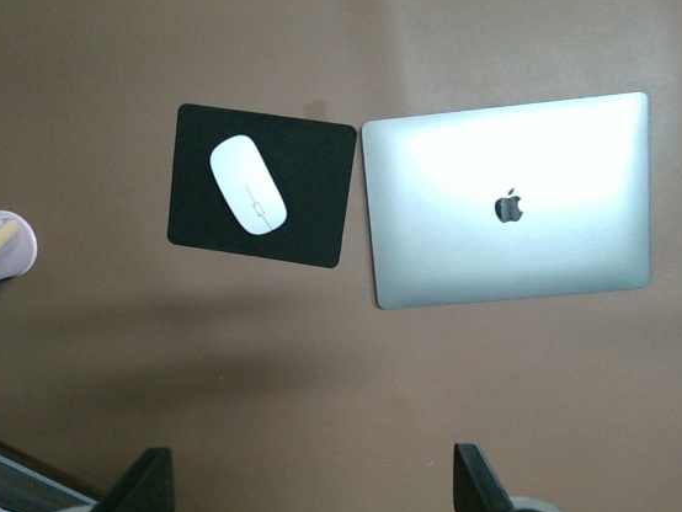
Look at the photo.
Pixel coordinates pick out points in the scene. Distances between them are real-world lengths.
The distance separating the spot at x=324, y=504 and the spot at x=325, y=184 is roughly 15.6 inches.
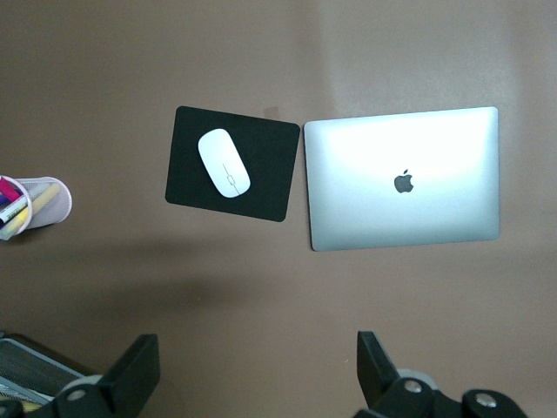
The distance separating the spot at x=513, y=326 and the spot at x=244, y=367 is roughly 18.2 inches.
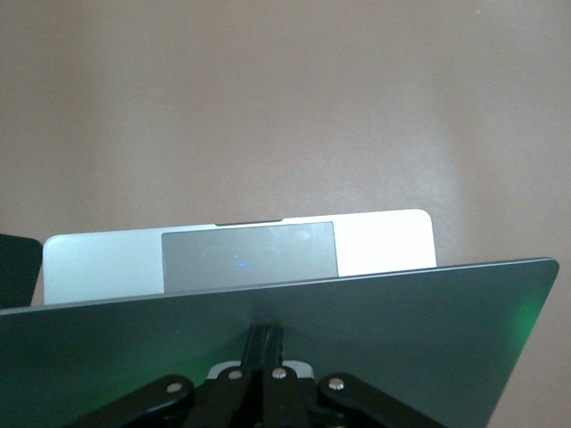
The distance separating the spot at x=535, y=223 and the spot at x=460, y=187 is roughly 3.0 inches.
